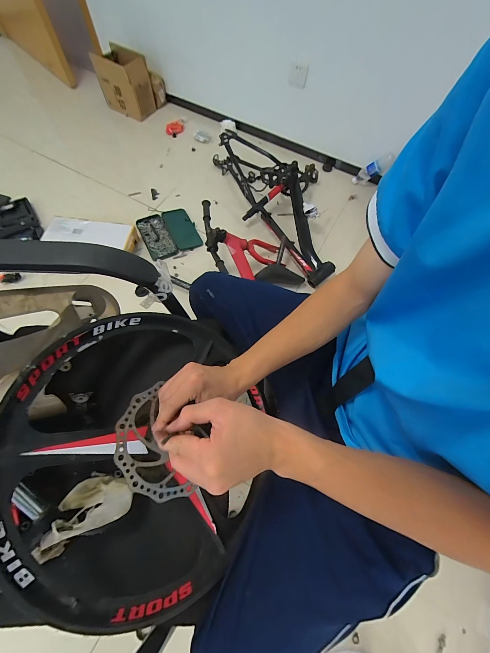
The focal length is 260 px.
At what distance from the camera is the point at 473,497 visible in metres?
0.244

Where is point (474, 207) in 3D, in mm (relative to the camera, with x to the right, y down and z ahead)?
(177, -92, 204)

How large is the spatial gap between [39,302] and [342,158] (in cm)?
154.5

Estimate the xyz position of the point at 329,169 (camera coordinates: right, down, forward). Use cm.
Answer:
(47.5, -87.9, 148.5)

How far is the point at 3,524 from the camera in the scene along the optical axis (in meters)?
0.290

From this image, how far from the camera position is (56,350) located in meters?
0.368

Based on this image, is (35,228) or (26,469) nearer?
(26,469)

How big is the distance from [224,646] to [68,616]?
0.648ft

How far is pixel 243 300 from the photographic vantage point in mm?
582

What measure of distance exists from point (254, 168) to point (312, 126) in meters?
0.327

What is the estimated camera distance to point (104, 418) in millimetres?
461

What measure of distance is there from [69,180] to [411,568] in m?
1.944

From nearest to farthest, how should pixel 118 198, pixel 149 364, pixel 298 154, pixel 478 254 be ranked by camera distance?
1. pixel 478 254
2. pixel 149 364
3. pixel 118 198
4. pixel 298 154

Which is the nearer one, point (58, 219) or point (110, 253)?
point (110, 253)

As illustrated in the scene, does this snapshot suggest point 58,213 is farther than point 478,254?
Yes

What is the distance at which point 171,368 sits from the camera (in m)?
0.510

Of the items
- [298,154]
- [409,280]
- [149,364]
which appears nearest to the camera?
[409,280]

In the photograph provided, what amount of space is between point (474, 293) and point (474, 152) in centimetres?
10.6

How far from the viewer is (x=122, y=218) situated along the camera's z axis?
125.8 cm

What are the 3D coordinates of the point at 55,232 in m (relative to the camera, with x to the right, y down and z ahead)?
(-0.786, -0.391, 1.097)

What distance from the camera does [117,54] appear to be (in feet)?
4.827

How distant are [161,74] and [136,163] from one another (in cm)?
57.1

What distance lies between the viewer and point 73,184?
1.434 m
